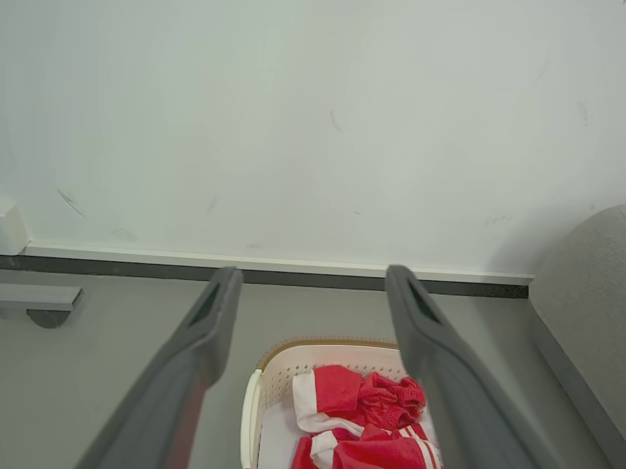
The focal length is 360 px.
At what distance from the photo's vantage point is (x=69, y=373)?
551 millimetres

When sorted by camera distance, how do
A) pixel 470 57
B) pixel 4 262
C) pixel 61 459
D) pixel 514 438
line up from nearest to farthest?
pixel 514 438
pixel 61 459
pixel 470 57
pixel 4 262

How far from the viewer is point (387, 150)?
0.63 metres

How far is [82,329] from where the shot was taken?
0.62m

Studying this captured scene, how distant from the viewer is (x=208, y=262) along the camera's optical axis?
734 mm

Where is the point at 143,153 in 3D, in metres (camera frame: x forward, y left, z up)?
(0.609, 0.291, 0.141)

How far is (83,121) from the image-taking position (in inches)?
22.52

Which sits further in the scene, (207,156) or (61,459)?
(207,156)

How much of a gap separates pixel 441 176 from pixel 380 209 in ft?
0.41

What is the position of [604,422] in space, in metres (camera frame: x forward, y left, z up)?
(0.508, -0.434, -0.280)

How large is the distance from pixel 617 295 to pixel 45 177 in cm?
94.7

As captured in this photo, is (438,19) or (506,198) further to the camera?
(506,198)

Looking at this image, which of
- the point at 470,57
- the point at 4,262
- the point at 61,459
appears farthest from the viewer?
the point at 4,262

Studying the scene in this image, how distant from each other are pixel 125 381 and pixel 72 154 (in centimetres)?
39.5

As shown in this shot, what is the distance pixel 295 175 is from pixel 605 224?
1.683ft

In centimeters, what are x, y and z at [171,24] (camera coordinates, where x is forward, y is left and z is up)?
(50.6, 20.2, 30.1)

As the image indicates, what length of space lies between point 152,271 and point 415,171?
22.41 inches

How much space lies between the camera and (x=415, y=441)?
37.8cm

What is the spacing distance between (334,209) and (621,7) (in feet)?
1.76

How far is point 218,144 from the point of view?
60.8 cm

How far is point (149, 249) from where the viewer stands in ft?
2.36

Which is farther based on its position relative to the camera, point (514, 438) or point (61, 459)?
point (61, 459)

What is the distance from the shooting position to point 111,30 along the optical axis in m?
0.50
